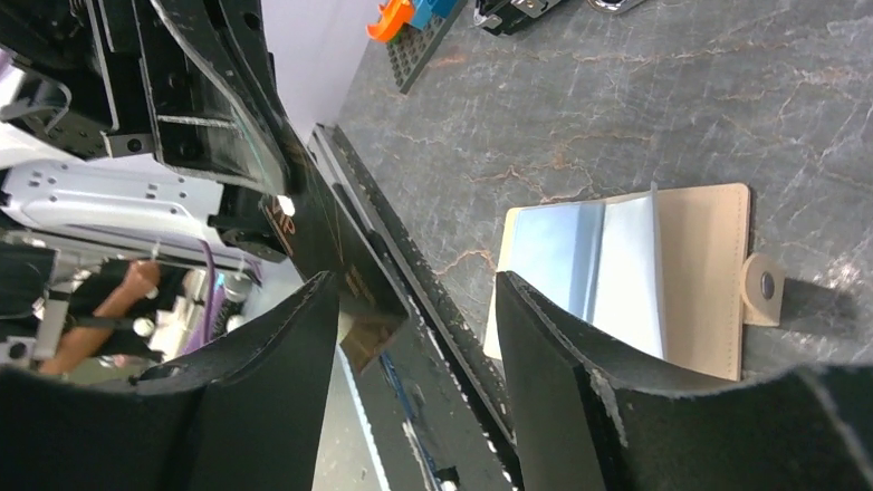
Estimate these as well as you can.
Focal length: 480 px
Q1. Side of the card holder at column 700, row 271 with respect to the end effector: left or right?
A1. right

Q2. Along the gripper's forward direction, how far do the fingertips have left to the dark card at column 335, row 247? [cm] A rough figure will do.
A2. approx. 2cm

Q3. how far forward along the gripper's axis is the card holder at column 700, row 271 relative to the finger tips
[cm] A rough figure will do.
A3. approx. 4cm

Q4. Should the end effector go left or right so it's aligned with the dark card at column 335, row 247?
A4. left

